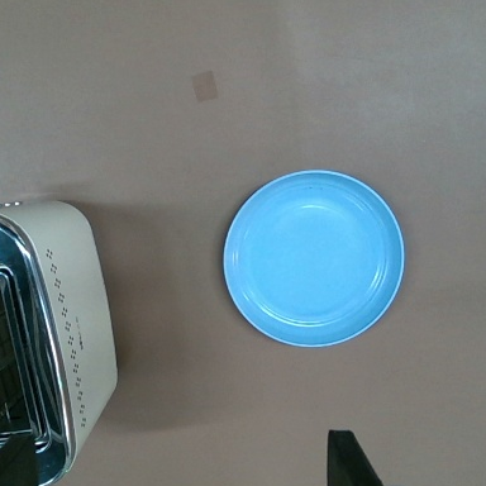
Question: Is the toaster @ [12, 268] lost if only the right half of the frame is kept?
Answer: yes

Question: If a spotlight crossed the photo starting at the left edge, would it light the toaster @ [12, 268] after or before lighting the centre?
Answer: before

